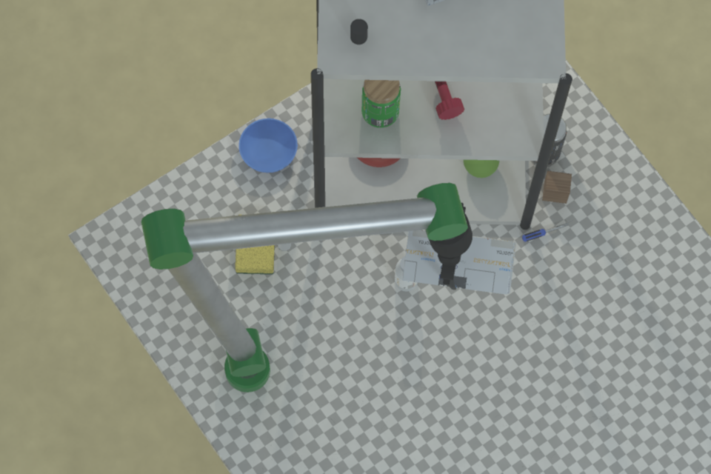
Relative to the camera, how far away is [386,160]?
3.466m

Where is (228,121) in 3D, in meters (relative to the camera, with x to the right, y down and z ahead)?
(-0.310, -0.283, 4.376)

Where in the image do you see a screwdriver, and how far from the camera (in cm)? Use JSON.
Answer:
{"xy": [541, 232], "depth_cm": 342.7}

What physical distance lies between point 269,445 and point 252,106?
130.6 centimetres

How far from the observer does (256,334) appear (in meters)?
3.224

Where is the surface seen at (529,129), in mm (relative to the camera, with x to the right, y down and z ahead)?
(305, -189, 3151)

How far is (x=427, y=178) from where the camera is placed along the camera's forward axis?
346.1 centimetres

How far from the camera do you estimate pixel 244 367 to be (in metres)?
3.193

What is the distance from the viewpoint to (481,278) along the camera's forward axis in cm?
299.9

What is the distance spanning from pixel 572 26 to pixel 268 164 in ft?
4.194

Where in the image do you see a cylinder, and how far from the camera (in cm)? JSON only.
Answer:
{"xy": [358, 31], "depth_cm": 281.9}

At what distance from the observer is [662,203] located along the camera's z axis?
11.374 ft

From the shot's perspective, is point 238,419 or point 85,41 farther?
point 85,41

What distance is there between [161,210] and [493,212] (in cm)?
100.1

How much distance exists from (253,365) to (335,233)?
575mm

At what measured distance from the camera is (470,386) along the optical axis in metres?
3.336

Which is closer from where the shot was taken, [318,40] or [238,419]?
[318,40]

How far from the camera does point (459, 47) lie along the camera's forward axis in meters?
2.851
